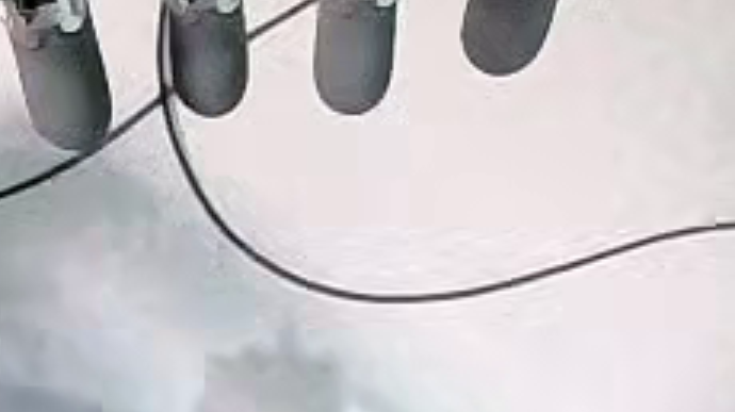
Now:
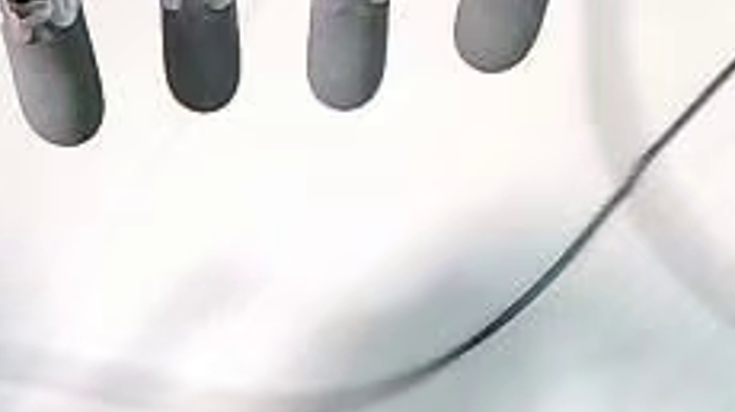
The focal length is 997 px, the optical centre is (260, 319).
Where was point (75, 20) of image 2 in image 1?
on the gripper
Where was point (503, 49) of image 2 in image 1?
on the gripper
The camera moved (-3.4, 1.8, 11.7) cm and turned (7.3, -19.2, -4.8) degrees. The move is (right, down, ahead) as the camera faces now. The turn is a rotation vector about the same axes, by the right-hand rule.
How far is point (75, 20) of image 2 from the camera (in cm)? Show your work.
Same point in image 1: it moves with the camera, so can't triangulate
Depth ≈ 16.9 cm
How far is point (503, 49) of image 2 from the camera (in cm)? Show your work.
Same point in image 1: it moves with the camera, so can't triangulate
Depth ≈ 18.0 cm
